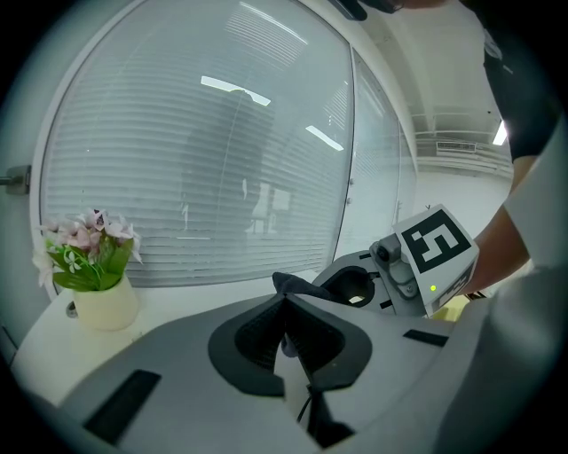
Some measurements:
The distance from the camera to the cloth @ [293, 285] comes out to 14.2 centimetres.
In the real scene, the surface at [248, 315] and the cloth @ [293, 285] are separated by 7.9 centimetres, point to point.
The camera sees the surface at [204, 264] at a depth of 32.8 centimetres.
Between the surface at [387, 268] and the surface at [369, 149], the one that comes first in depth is the surface at [387, 268].
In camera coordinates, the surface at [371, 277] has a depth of 14.2 centimetres.
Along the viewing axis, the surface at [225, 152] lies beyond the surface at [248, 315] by 22.8 centimetres.
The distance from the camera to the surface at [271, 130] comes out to 34.7 centimetres.
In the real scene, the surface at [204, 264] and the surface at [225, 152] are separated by 30.2 centimetres, point to point.
